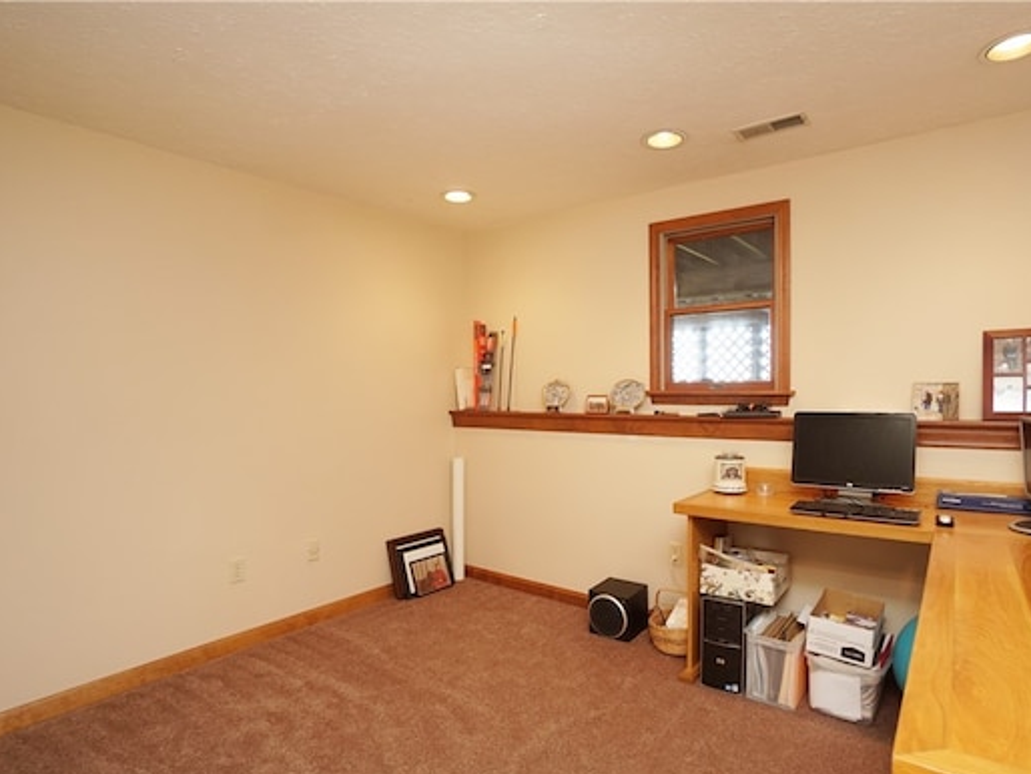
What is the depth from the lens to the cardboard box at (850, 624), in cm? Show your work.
Opposite edges: (807, 617), (884, 636)
Physical size parallel to the image plane ≈ 30.5 cm
Apparent size = √((884 − 807)² + (636 − 617)²) = 79 px
Focal length ≈ 580 px
Distance from the camera = focal length × physical size ÷ apparent size = 580 × 30.5 ÷ 79 = 223.9 cm
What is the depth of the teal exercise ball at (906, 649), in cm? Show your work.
Opposite edges: (915, 615), (900, 691)
Physical size parallel to the image plane ≈ 29.9 cm
Apparent size = √((915 − 900)² + (691 − 615)²) = 77 px
Distance from the camera = focal length × physical size ÷ apparent size = 580 × 29.9 ÷ 77 = 225.2 cm
